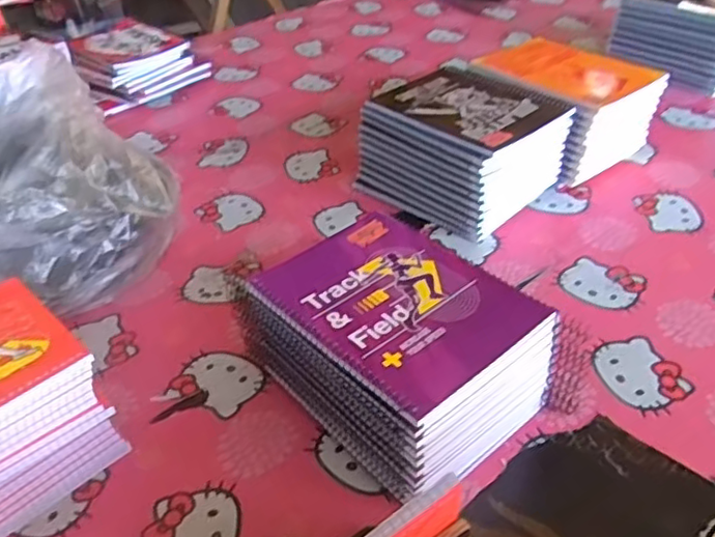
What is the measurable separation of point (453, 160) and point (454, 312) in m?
0.27

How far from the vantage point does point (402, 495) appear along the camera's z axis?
1.613 feet

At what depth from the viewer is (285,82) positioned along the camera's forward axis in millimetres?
1164

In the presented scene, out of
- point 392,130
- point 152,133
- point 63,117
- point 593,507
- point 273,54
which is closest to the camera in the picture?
point 593,507

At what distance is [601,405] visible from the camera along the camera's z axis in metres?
0.56

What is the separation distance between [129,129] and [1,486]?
69.5 cm

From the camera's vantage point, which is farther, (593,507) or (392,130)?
(392,130)

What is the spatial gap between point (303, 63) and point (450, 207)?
615 mm

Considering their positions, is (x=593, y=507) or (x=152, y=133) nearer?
(x=593, y=507)

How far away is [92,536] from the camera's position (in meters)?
0.49

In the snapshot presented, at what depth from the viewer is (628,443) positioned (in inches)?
21.23

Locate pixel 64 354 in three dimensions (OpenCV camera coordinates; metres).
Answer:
(-0.219, 0.064, 0.492)

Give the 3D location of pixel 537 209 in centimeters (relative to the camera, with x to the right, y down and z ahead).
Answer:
(22.3, -7.3, 81.3)

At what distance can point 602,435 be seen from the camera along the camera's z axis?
1.784 ft

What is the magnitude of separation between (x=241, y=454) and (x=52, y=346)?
17.3cm

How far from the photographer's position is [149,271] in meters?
0.74

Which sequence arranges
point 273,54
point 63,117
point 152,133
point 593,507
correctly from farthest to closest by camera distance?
point 273,54, point 152,133, point 63,117, point 593,507

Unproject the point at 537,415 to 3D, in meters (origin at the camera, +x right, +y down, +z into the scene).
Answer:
(0.154, 0.126, 0.563)

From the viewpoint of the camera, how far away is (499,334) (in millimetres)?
469

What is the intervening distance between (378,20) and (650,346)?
1.02 m

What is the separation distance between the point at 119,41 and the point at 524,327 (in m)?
1.00

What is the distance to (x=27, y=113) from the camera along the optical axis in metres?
0.63

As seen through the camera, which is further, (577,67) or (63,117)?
(577,67)
